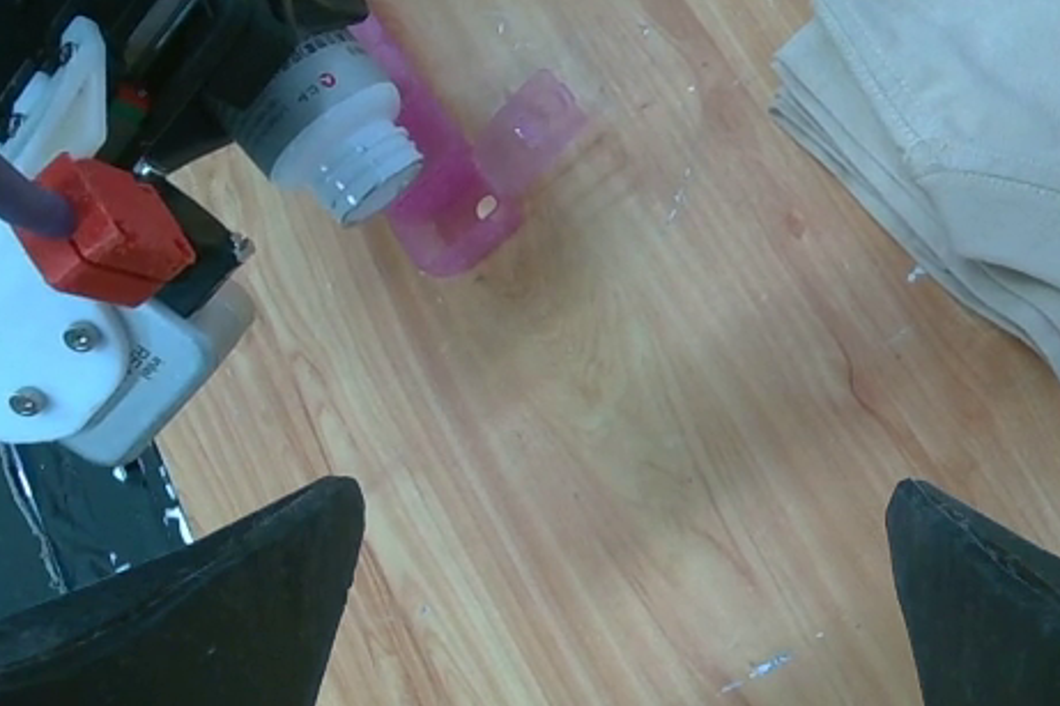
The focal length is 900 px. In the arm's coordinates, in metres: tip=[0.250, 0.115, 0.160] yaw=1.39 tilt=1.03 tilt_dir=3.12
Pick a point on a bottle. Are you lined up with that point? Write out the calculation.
Bottle: pixel (323, 129)
Going straight down, the gripper lands at: (757, 510)
Gap right in the image ~ -0.117 m
Gap up in the image ~ 0.113 m
Image right, in the arm's axes = (cos(yaw), sin(yaw)) = (cos(1.39), sin(1.39)) = (0.180, 0.984)
Image up, in the arm's axes = (-sin(yaw), cos(yaw)) = (-0.984, 0.180)
Move = gap right * image right + gap up * image up = -0.117 * (0.180, 0.984) + 0.113 * (-0.984, 0.180) = (-0.132, -0.095) m
New position = tip + move = (0.250, 0.115) + (-0.132, -0.095) = (0.118, 0.020) m
Length of the move = sqrt((-0.132)**2 + (-0.095)**2) = 0.163 m
Lined up (within 0.02 m)? 0.163 >= 0.02, so no
